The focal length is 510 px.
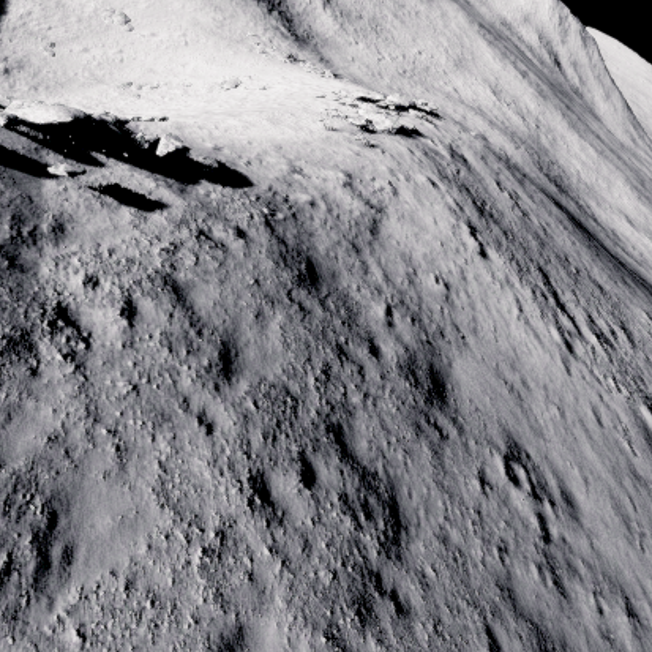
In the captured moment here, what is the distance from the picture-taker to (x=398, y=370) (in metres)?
12.2

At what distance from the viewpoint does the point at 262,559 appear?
744 cm

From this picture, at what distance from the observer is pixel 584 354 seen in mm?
20167

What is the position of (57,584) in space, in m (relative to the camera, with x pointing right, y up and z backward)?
(-3.03, -2.87, -5.73)

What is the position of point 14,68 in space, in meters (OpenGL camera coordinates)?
(-26.46, 21.90, -38.84)

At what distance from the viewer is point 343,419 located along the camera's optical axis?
33.2ft

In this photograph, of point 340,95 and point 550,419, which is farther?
point 340,95

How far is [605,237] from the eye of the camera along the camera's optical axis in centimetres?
6725

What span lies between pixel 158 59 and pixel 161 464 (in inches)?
2000

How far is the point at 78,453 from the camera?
21.8 ft

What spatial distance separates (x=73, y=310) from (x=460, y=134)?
3170cm

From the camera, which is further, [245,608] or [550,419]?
[550,419]

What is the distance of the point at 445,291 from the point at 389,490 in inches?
326

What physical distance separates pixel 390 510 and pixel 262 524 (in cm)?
272

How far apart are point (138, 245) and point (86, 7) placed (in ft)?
186

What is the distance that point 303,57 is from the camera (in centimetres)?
5690

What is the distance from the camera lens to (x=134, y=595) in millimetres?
6169

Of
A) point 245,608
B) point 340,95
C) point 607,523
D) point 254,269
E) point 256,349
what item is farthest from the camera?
point 340,95

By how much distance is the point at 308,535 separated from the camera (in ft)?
26.7

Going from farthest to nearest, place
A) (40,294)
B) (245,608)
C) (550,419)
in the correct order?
(550,419) > (40,294) > (245,608)

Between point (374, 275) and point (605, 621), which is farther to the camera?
point (374, 275)

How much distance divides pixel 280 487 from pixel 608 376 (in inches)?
644

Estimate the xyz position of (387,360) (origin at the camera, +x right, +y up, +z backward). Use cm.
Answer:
(140, -75, -1220)
